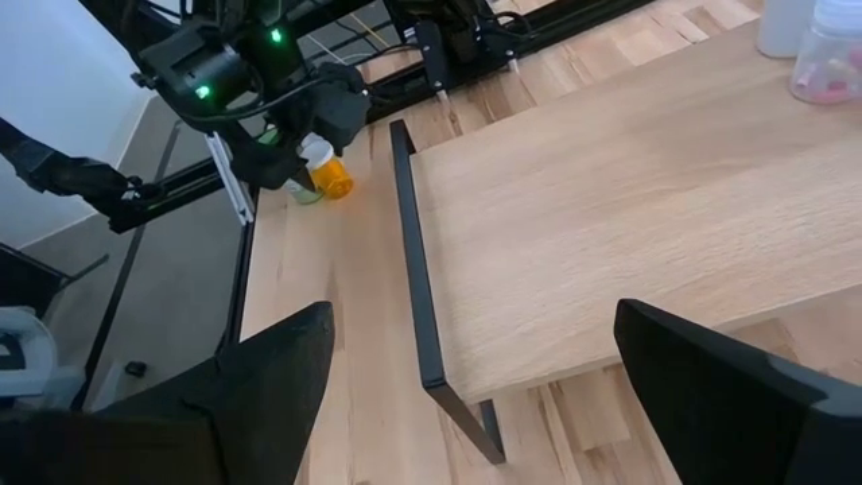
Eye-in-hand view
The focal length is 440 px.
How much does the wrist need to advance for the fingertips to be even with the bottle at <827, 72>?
0.164 metres.
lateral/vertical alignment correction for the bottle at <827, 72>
Right by 0.205 metres / up by 0.060 metres.
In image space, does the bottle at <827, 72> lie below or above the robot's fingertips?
Above.
